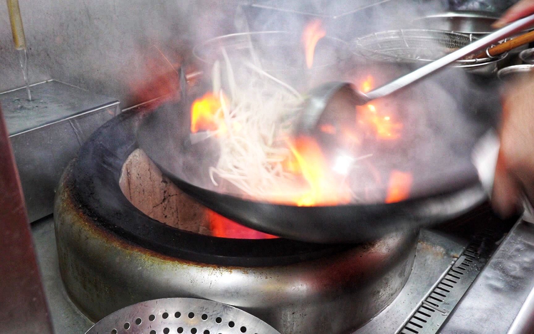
Operator: How far into the scene is the black wok, counting from the camera (mm)? Write numbers in words.
Robot: Seven hundred twenty-eight millimetres.
Operator: Which one is deeper in the image, the metal pot @ column 459, row 22 or the metal basket @ column 180, row 319?
Robot: The metal pot.
